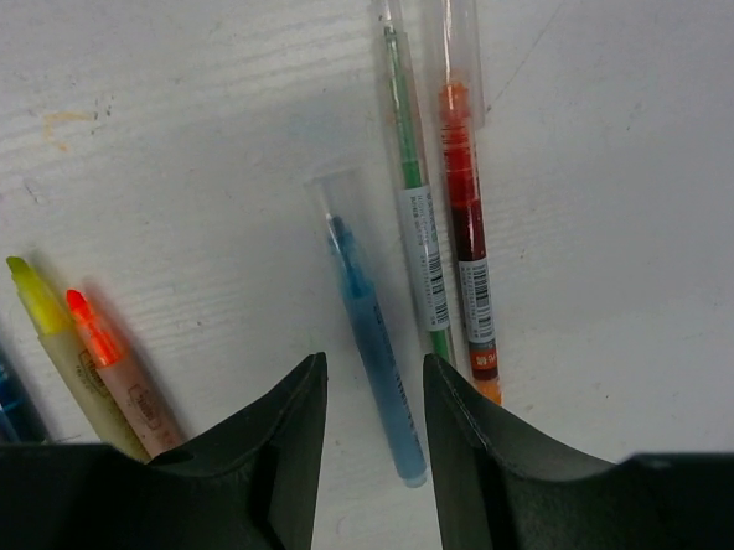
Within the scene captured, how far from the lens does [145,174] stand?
0.484 ft

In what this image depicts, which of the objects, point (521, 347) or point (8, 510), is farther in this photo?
point (521, 347)

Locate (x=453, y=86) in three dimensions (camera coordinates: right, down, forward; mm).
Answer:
(25, -55, 142)

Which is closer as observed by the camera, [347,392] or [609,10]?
[609,10]

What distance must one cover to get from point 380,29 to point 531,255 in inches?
3.41

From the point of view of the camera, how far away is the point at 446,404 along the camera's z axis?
0.102 m

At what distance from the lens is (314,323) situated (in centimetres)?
16.7

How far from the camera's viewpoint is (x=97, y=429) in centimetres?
16.5

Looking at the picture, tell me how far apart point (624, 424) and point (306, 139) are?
0.163 meters

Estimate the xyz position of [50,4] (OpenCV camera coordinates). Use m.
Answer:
(-0.085, -0.073, 0.132)

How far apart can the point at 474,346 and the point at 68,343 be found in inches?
5.18

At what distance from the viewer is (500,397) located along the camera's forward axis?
0.176 meters

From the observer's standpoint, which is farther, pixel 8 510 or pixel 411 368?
pixel 411 368

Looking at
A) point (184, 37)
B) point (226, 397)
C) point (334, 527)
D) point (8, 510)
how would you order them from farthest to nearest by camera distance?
point (334, 527) > point (226, 397) > point (184, 37) > point (8, 510)

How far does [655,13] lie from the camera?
5.68 inches

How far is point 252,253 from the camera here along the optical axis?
0.158m

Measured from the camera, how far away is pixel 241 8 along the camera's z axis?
136 mm

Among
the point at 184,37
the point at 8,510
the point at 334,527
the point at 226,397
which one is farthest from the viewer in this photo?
the point at 334,527

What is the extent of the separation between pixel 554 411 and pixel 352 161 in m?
0.122

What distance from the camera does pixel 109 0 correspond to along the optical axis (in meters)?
0.133

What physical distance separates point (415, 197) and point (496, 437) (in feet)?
0.273

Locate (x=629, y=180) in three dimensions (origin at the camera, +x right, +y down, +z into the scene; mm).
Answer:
(87, -32, 160)

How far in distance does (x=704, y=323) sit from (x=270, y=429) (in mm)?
171
